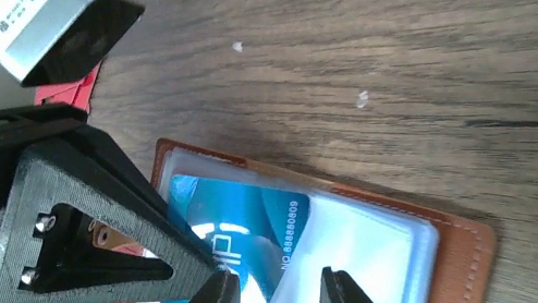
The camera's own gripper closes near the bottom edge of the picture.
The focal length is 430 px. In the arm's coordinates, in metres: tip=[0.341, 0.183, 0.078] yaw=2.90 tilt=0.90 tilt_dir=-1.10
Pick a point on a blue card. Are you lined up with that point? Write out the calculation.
Blue card: at (251, 225)
Where the gripper would land if it went straight down: (388, 275)
Error right in the image ≈ -0.048 m
Error up in the image ≈ 0.016 m
Image right, in the arm's axes = (cos(yaw), sin(yaw)) = (cos(2.90), sin(2.90)) = (-0.971, 0.239)
Image up, in the arm's axes = (-sin(yaw), cos(yaw)) = (-0.239, -0.971)
Move = error right × image right + error up × image up = -0.048 × (-0.971, 0.239) + 0.016 × (-0.239, -0.971) = (0.043, -0.027) m
Goal = tip + move = (0.341, 0.183) + (0.043, -0.027) = (0.384, 0.156) m
Distance to move = √(0.043² + (-0.027)²) = 0.051 m
Lined up (within 0.02 m)? 0.051 ≥ 0.02, so no
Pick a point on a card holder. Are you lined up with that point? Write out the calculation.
Card holder: at (466, 241)
Where the gripper would land if it went straight down: (388, 275)
Error right in the image ≈ 0.023 m
Error up in the image ≈ 0.011 m
Image right, in the arm's axes = (cos(yaw), sin(yaw)) = (cos(2.90), sin(2.90)) = (-0.971, 0.239)
Image up, in the arm's axes = (-sin(yaw), cos(yaw)) = (-0.239, -0.971)
Move = error right × image right + error up × image up = 0.023 × (-0.971, 0.239) + 0.011 × (-0.239, -0.971) = (-0.025, -0.005) m
Goal = tip + move = (0.341, 0.183) + (-0.025, -0.005) = (0.316, 0.178) m
Distance to move = √((-0.025)² + (-0.005)²) = 0.025 m
Lined up (within 0.02 m)? 0.025 ≥ 0.02, so no
